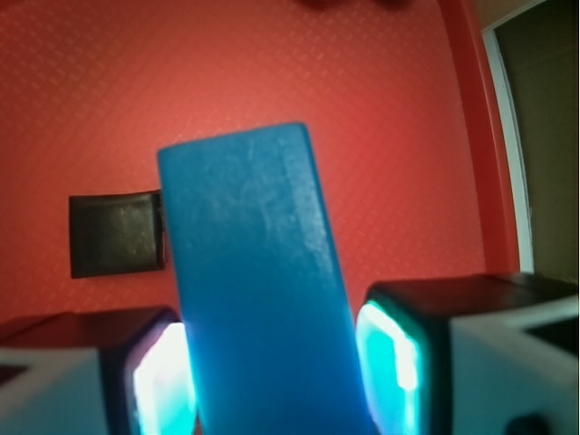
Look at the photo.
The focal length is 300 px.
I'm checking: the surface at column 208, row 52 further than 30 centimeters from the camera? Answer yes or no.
no
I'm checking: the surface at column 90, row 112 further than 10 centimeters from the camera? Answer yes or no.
yes
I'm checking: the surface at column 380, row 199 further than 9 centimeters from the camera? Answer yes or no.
yes
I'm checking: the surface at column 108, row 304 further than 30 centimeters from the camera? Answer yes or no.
no
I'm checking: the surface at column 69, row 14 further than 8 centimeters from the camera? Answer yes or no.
yes
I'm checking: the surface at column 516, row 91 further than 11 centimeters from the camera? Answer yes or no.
yes
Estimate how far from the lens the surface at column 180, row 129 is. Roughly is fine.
~17 centimeters
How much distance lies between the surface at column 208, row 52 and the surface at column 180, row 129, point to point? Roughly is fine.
~5 centimeters
